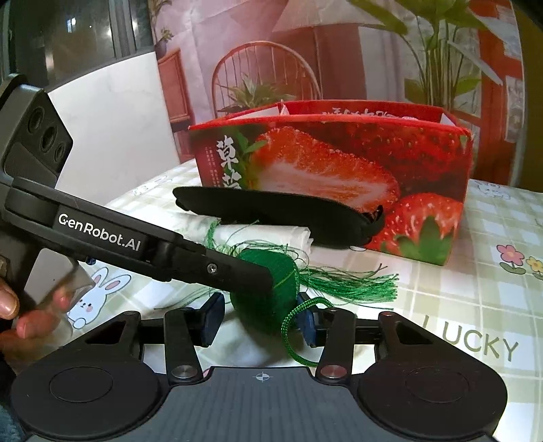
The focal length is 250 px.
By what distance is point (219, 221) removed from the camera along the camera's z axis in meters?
0.264

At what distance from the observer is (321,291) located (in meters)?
0.202

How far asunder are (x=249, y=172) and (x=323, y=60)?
1.417ft

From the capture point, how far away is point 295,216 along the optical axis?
216 mm

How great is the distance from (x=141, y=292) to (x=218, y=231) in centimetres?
10.3

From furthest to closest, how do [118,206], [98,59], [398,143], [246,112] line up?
[98,59] → [118,206] → [246,112] → [398,143]

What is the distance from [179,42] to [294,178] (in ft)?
2.858

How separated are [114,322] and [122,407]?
0.140 feet

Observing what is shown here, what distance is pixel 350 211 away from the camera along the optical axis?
0.186 meters

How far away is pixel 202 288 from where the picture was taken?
229mm

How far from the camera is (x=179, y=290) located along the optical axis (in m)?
0.232

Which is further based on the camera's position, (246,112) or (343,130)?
(246,112)

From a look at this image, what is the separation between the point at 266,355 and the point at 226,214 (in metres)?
0.147

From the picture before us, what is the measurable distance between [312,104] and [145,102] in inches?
38.08

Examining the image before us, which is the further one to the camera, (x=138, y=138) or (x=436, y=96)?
(x=138, y=138)

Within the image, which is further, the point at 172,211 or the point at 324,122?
the point at 172,211

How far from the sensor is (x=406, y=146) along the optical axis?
162 millimetres

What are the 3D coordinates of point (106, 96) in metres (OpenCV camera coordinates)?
(-0.717, -0.658, 0.884)

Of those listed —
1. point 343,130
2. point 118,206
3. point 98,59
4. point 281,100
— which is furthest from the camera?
point 98,59

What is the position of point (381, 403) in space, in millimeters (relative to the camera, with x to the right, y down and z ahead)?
(26, 36, 41)

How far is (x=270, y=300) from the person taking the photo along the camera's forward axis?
134mm

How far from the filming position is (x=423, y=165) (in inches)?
6.36

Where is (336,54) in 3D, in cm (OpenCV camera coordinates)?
(17.4, -41.8, 45.0)
